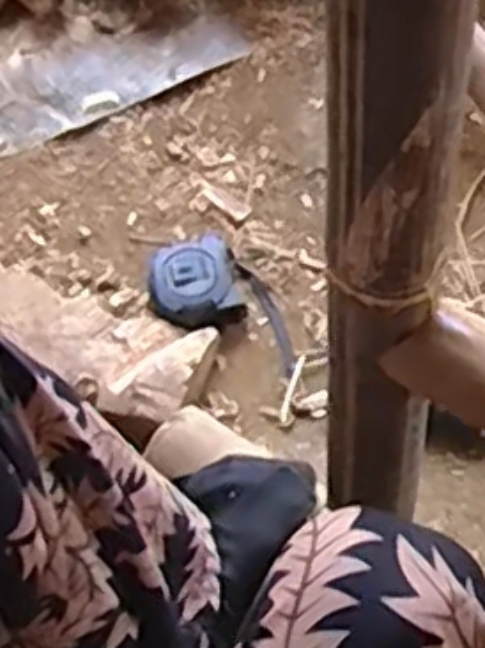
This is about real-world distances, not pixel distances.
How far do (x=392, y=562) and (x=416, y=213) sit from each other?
151mm

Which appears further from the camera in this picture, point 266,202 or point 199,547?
point 266,202

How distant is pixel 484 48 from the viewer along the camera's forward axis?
0.982 metres

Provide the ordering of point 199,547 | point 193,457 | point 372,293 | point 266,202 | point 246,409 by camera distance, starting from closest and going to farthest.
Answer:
1. point 372,293
2. point 199,547
3. point 193,457
4. point 246,409
5. point 266,202

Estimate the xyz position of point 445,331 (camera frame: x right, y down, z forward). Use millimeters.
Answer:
(103, 4, 515)

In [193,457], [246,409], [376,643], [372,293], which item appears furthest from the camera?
[246,409]

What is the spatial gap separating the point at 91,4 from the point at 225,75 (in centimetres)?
17.8

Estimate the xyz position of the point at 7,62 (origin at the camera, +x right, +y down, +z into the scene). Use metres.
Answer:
(-0.245, -0.274, 1.086)

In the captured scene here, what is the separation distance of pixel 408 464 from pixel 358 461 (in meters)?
0.038

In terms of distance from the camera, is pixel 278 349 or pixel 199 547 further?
pixel 278 349

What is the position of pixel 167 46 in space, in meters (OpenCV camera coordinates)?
(-0.081, -0.298, 1.099)

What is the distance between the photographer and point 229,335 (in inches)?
37.83

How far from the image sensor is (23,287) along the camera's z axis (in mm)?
957

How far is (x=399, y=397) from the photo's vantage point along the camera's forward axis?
1.860ft

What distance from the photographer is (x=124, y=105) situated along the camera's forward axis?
1068 mm

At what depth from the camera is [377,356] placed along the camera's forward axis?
1.760 ft

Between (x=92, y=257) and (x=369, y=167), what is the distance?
0.610 m

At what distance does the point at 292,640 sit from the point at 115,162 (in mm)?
693

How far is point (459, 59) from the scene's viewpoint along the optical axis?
0.385 meters

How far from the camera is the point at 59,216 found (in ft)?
3.362

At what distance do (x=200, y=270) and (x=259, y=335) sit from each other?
82mm

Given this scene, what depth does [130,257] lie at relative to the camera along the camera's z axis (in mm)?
1005

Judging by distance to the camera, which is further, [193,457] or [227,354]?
[227,354]
